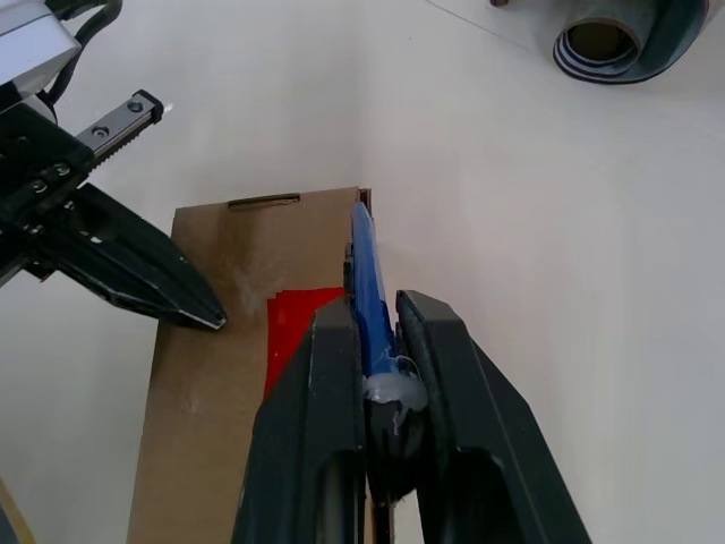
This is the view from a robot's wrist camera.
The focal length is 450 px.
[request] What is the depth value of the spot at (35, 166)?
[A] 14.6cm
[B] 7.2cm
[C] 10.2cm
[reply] [A]
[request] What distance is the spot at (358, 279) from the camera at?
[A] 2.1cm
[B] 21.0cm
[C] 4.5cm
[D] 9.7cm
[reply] [D]
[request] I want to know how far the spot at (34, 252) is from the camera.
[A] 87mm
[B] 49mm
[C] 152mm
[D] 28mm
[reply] [C]
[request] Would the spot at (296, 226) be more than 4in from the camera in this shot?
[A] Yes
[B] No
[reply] [A]
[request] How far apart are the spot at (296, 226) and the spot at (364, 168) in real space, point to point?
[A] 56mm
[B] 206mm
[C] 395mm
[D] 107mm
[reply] [D]
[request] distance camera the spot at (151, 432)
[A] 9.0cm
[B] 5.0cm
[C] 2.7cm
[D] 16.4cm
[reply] [D]
